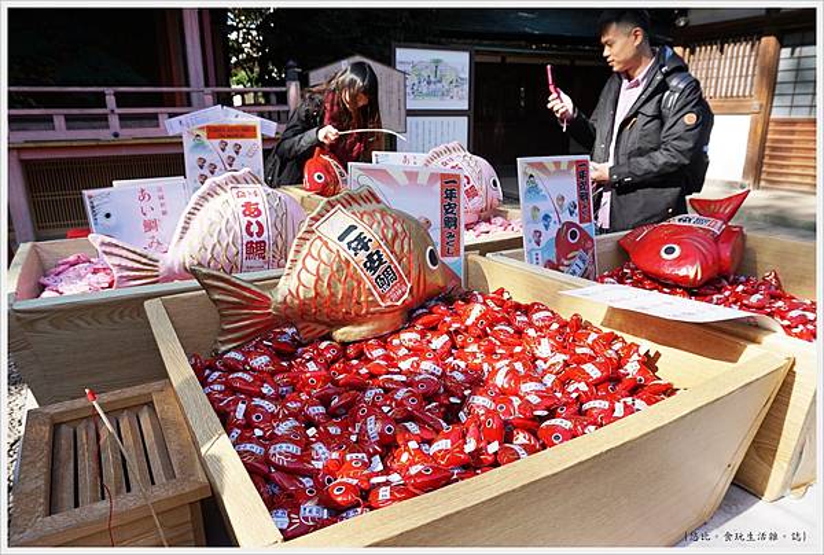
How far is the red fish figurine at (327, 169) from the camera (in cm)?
289.8
